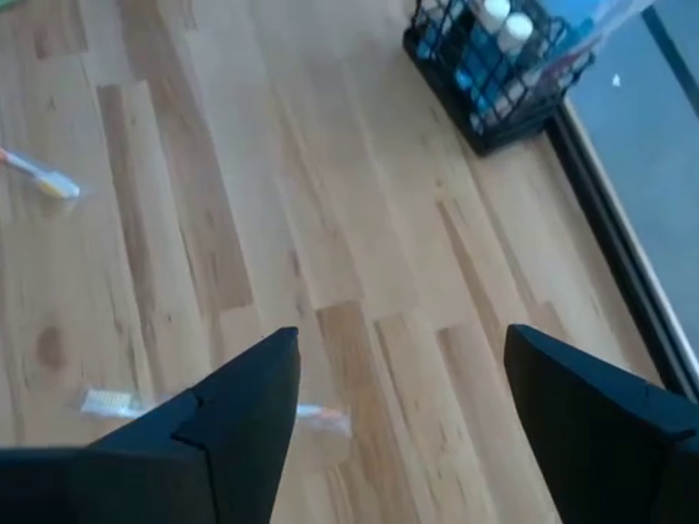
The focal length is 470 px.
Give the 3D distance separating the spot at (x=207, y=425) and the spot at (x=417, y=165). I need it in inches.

15.9 inches

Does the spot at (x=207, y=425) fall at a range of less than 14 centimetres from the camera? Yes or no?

Yes

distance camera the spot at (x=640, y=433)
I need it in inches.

Roughly 2.4 inches from the viewpoint.

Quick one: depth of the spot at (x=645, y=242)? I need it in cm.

About 142.2 centimetres.

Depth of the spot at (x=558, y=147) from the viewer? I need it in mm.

Around 457 millimetres.

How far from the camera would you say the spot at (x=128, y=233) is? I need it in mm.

391 millimetres.

